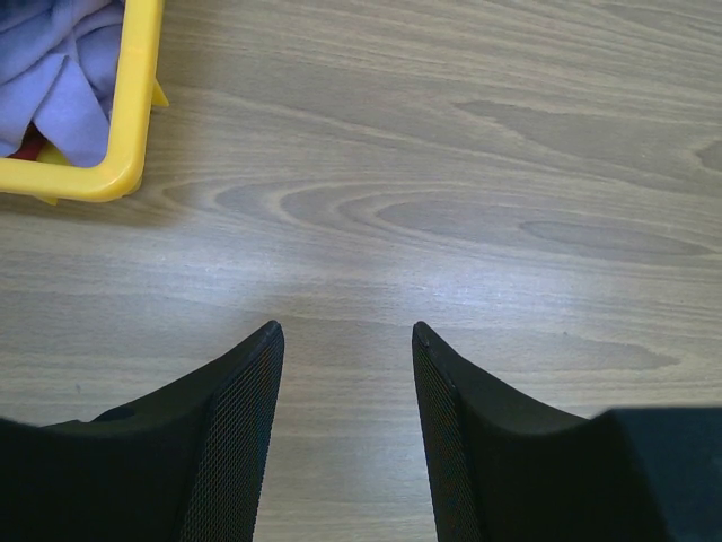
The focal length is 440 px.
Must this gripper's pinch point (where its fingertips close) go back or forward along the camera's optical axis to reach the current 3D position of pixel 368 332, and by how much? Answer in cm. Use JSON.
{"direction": "forward", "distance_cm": 11.1}

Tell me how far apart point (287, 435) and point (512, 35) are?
0.29 meters

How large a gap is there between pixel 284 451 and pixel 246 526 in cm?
15.1

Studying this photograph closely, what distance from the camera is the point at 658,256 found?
1.007ft

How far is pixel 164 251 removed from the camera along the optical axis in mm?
240

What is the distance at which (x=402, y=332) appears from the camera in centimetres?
26.5

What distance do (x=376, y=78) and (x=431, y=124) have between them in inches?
1.74

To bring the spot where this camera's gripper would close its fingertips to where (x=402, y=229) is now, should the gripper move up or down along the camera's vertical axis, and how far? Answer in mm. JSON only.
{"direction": "up", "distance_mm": 47}

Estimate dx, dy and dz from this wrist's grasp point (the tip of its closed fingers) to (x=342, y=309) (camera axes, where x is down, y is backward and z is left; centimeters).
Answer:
(0.1, -10.9, 0.6)

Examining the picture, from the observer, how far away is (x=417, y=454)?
0.26m

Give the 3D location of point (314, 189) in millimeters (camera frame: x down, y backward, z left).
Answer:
(-51, -259, 29)

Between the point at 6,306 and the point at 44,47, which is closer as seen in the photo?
the point at 44,47

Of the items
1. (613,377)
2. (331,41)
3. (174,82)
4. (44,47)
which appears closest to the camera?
(44,47)

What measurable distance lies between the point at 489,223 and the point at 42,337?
0.26 metres

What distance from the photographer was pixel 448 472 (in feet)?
0.28

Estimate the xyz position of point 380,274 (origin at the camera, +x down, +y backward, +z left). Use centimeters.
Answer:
(-0.1, -26.4, -1.0)

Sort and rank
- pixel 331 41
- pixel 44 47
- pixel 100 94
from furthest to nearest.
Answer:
pixel 331 41 > pixel 100 94 > pixel 44 47

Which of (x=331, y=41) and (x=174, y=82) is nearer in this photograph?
(x=174, y=82)

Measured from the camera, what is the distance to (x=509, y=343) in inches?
10.98

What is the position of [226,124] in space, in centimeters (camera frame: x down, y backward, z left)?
(-8.6, -25.1, 7.9)

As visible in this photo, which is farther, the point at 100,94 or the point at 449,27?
the point at 449,27

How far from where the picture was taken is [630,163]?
30.6 centimetres

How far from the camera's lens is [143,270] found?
23.7 cm

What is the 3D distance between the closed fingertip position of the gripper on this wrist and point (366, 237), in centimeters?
12.2

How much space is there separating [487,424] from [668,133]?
344 millimetres

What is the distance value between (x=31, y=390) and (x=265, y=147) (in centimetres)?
17.7

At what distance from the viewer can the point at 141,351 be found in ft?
0.77
